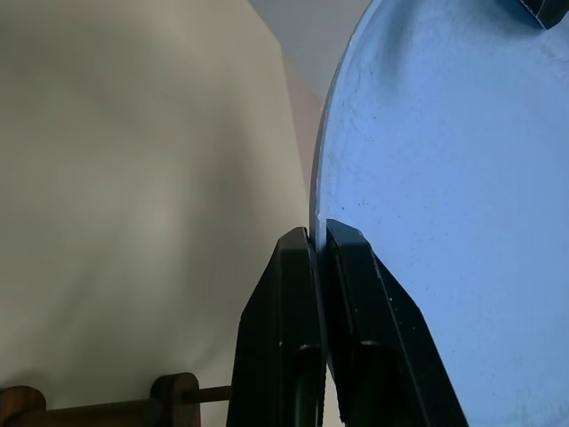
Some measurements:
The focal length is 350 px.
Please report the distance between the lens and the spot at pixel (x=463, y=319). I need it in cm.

It's roughly 12.7 cm from the lens.

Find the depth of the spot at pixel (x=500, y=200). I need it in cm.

Approximately 14.0 cm.

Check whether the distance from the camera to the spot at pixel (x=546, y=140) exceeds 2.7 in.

Yes.

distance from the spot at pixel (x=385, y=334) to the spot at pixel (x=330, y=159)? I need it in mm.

52 mm or so.

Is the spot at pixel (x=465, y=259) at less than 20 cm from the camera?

Yes.

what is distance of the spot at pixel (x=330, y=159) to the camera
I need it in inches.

That's 3.9 in.

